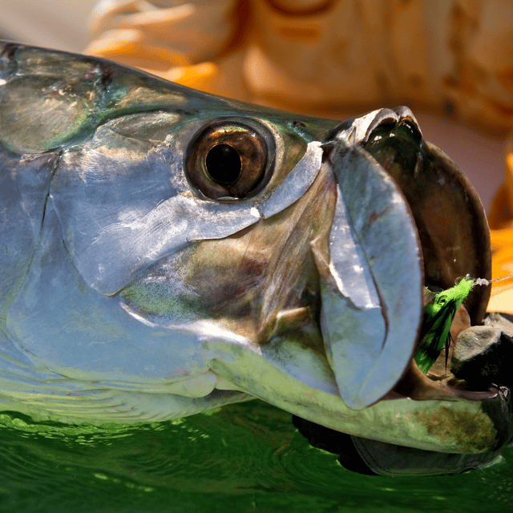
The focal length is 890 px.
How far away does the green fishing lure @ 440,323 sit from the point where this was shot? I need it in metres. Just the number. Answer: 0.48
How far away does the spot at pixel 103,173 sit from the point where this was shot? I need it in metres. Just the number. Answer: 0.46
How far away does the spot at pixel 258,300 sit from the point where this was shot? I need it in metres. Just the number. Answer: 0.44
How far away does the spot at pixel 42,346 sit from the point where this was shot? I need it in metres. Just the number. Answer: 0.47
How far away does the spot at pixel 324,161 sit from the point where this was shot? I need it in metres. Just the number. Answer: 0.45
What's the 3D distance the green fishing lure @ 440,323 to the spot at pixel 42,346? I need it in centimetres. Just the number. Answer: 21
